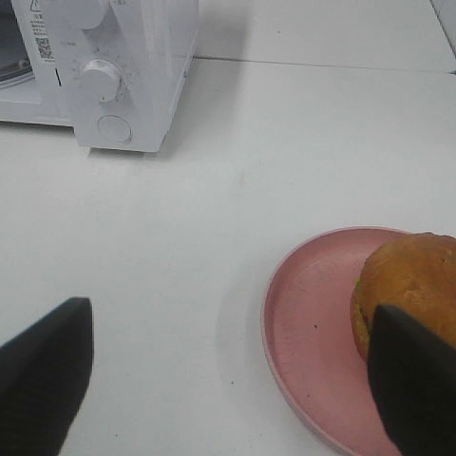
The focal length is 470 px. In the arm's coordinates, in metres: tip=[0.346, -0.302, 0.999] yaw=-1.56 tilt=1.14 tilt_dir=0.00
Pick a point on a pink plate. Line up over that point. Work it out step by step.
Pink plate: at (313, 304)
Where the gripper would land: below the picture
Gap right in the picture: about 0.076 m
Gap up in the picture: about 0.163 m
Picture right, in the arm's axes = (cos(yaw), sin(yaw)) = (cos(-1.56), sin(-1.56)) = (0.011, -1.000)
Picture up, in the arm's axes = (-sin(yaw), cos(yaw)) = (1.000, 0.011)
Move = gap right * picture right + gap up * picture up = 0.076 * (0.011, -1.000) + 0.163 * (1.000, 0.011) = (0.164, -0.074) m
New position = tip + move = (0.346, -0.302) + (0.164, -0.074) = (0.510, -0.376) m
Length of the move = sqrt(0.164^2 + (-0.074)^2) = 0.180 m
Lined up before moving (within 0.02 m)? 0.180 >= 0.02, so no
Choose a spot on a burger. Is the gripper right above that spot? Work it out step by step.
Burger: at (436, 290)
Where the gripper would land: below the picture
Gap right in the picture: about 0.132 m
Gap up in the picture: about 0.111 m
Picture right, in the arm's axes = (cos(yaw), sin(yaw)) = (cos(-1.56), sin(-1.56)) = (0.011, -1.000)
Picture up, in the arm's axes = (-sin(yaw), cos(yaw)) = (1.000, 0.011)
Move = gap right * picture right + gap up * picture up = 0.132 * (0.011, -1.000) + 0.111 * (1.000, 0.011) = (0.112, -0.131) m
New position = tip + move = (0.346, -0.302) + (0.112, -0.131) = (0.458, -0.433) m
Length of the move = sqrt(0.112^2 + (-0.131)^2) = 0.172 m
Lined up (within 0.02 m)? 0.172 >= 0.02, so no
